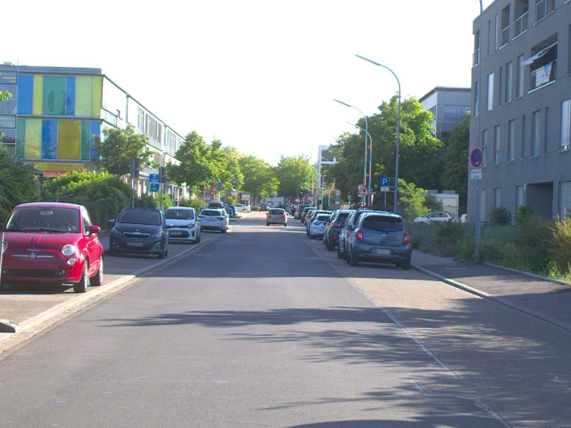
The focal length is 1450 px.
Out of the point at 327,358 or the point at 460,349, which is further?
the point at 460,349

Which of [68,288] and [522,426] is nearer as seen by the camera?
[522,426]

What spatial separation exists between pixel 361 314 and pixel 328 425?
1087cm

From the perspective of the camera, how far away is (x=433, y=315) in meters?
21.3

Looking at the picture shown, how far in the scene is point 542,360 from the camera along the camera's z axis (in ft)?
51.1

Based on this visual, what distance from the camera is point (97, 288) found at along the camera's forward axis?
24.1 meters

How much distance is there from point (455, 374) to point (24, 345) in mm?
4785

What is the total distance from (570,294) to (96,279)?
935 centimetres

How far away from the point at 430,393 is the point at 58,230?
1318 cm

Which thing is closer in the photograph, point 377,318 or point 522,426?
point 522,426

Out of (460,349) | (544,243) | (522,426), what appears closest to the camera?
(522,426)

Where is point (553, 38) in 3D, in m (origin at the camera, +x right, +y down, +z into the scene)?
(14.30, -9.34, 77.44)

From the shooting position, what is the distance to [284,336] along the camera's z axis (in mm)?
17155

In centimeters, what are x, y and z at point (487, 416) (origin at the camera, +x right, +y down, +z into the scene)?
(153, 152, 1094)

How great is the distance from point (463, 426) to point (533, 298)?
54.5 ft

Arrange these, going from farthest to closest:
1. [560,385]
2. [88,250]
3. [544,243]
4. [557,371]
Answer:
1. [544,243]
2. [88,250]
3. [557,371]
4. [560,385]

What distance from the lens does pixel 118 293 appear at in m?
24.7

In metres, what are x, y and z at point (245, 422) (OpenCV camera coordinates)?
(-0.29, 1.47, 10.28)

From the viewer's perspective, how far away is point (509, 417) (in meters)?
11.1

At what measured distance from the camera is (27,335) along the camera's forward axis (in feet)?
54.4

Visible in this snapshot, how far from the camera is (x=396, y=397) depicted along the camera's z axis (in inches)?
462

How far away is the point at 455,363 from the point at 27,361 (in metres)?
4.28

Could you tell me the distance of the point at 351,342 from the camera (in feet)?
54.6
